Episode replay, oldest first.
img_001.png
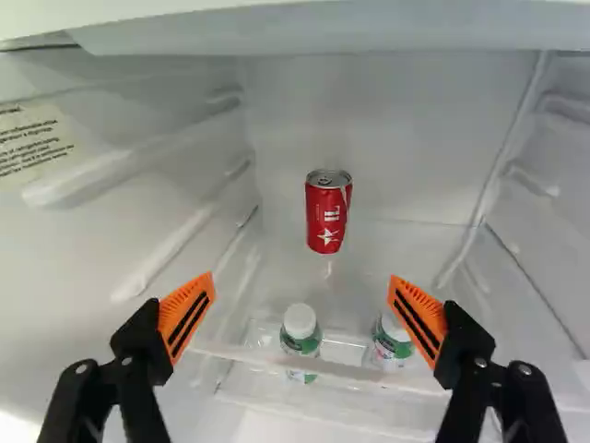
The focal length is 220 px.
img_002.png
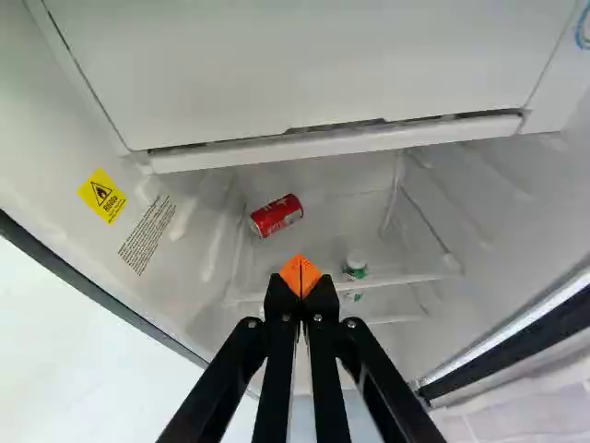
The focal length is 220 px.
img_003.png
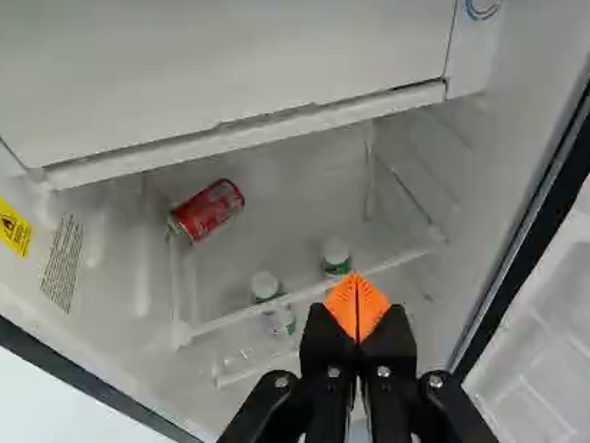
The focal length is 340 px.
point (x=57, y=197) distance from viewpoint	318 millimeters
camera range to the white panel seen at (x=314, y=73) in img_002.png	151 millimeters
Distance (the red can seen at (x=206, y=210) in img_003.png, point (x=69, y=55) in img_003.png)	386 millimeters
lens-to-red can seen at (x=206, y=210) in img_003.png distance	606 millimeters
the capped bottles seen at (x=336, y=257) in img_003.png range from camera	550 millimeters
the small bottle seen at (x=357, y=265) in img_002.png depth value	443 millimeters
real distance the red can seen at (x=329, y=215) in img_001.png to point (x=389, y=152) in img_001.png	150 millimeters
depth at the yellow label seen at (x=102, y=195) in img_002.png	159 millimeters
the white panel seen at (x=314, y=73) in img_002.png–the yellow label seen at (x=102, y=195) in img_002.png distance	175 millimeters
